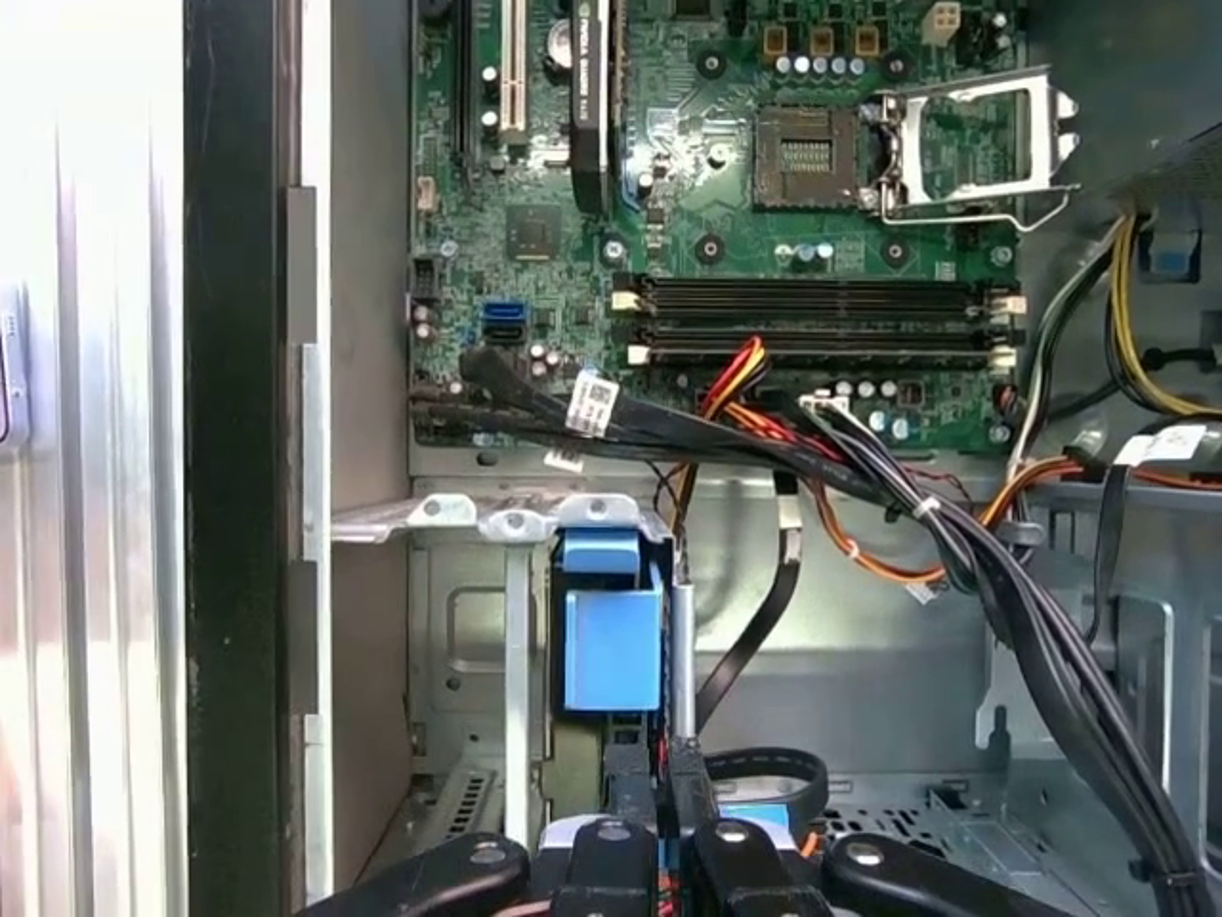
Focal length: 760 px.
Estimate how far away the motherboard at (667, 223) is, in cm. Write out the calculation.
Actual size ≈ 24.1 cm
Edges: (413, 222), (1013, 226)
Size in pixels = √((1013 - 413)² + (226 - 222)²) = 600 px
Distance from the camera = focal length · actual size / size in pixels = 760 · 24.1 / 600 = 30.5 cm
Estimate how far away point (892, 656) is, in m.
0.33
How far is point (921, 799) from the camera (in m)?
0.32
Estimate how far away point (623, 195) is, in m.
0.29
